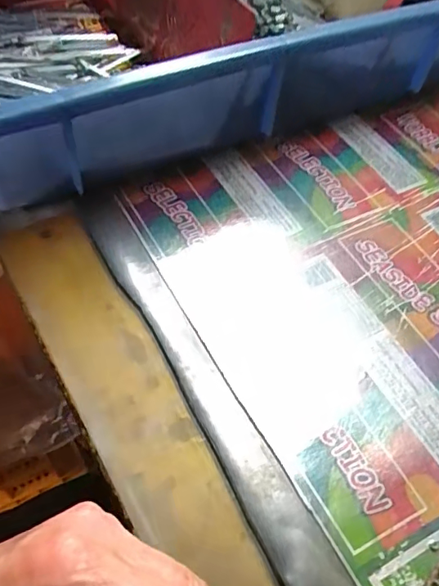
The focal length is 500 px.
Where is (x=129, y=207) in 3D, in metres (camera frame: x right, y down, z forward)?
(-0.061, -0.057, 0.347)

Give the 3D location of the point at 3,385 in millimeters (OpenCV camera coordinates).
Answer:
(-262, 114, 592)

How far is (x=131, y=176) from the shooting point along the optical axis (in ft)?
1.212

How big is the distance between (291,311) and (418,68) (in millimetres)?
251

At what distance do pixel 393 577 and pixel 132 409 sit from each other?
5.91 inches

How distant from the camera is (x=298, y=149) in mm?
403

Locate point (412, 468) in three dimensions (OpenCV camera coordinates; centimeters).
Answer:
(10.0, 9.1, 25.2)

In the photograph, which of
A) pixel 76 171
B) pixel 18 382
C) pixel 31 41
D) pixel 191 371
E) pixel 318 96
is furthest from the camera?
pixel 18 382

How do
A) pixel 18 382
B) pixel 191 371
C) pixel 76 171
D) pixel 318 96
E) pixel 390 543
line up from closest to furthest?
pixel 390 543 < pixel 191 371 < pixel 76 171 < pixel 318 96 < pixel 18 382

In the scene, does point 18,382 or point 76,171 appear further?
point 18,382

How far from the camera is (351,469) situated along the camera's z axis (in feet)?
0.810

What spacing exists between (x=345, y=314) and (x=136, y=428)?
14.4 cm

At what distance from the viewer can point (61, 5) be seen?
1.627 feet

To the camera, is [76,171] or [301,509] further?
[76,171]

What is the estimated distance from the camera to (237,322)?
0.971 ft

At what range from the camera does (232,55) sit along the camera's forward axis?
328mm

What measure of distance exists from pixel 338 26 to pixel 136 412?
0.286m

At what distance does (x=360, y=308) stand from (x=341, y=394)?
62 millimetres

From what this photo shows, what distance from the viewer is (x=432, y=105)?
1.477ft

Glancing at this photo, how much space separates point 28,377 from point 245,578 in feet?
1.480

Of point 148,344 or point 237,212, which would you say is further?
point 237,212

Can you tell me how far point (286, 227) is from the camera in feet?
1.148

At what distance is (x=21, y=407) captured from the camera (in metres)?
0.620
